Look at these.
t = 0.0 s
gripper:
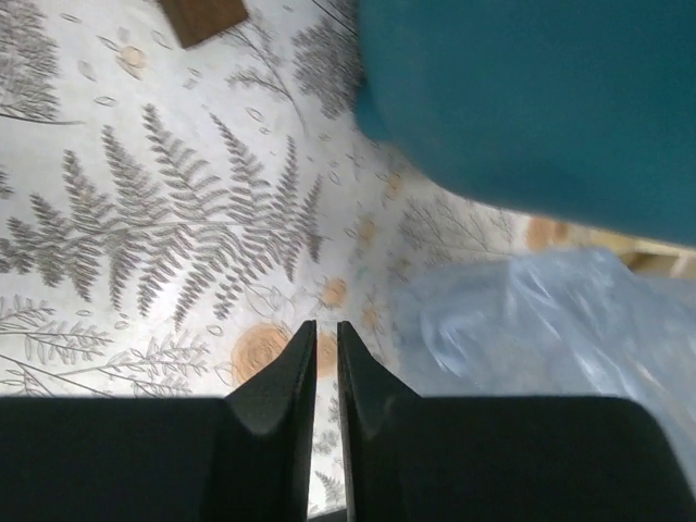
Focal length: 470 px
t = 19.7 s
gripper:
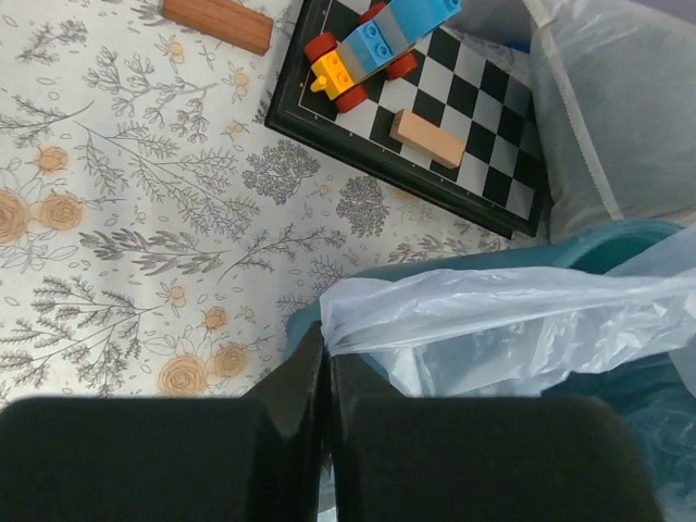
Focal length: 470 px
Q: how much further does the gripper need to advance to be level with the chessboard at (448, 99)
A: Looks like 34.6 cm.
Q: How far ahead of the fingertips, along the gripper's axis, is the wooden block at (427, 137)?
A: Estimated 29.0 cm.
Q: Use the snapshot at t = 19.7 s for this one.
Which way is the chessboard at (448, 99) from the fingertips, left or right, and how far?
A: My estimate is 11.5 cm to the right.
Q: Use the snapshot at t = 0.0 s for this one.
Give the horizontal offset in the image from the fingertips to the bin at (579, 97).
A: Roughly 8.3 cm to the right.
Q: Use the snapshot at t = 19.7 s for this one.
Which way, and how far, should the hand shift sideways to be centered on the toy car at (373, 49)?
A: Roughly 3.1 cm to the right.
